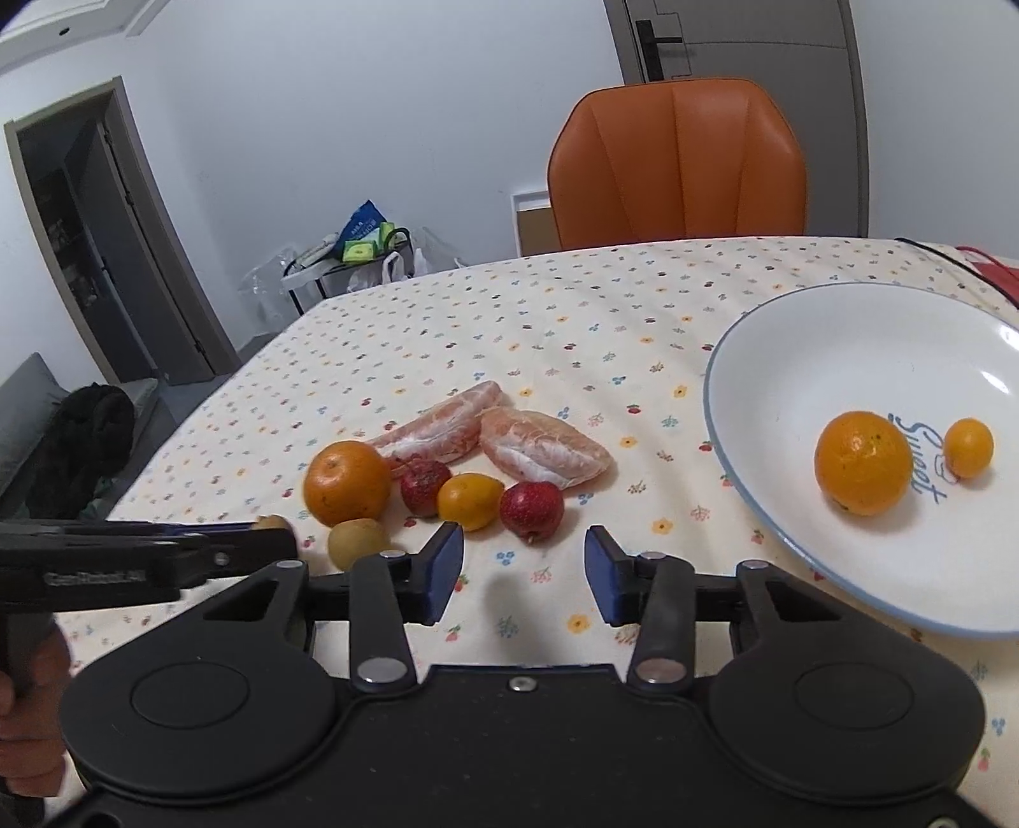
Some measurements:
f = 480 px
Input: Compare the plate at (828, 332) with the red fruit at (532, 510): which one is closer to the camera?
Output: The red fruit
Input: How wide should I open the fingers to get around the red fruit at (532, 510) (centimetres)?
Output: 2.5 centimetres
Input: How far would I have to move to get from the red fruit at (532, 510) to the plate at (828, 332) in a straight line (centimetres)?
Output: 17.7 centimetres
